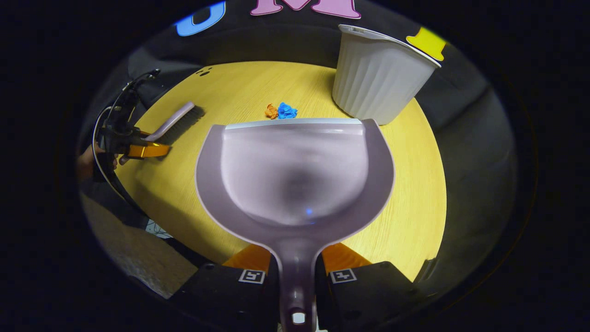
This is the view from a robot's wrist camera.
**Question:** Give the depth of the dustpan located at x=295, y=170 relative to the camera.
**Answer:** 16.9cm

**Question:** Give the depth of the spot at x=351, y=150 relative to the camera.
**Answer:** 16.9cm

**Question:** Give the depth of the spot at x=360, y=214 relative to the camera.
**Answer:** 12.8cm

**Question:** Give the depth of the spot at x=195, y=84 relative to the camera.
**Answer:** 42.3cm

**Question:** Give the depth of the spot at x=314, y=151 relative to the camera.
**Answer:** 17.1cm

